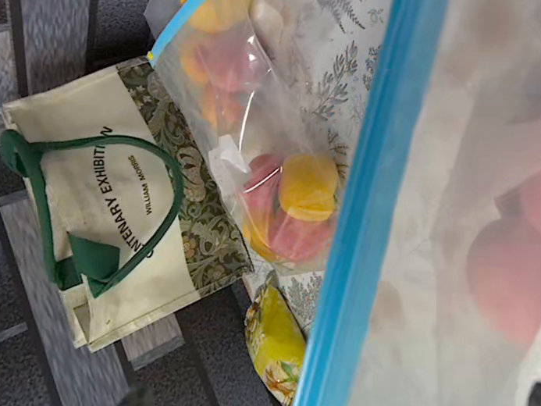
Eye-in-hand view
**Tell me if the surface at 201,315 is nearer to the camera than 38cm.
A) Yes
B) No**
B) No

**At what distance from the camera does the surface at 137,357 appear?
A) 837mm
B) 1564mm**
A) 837mm

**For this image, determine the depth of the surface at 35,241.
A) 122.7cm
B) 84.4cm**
B) 84.4cm

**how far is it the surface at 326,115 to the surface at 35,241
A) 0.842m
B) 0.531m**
B) 0.531m

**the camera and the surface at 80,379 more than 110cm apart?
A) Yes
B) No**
B) No

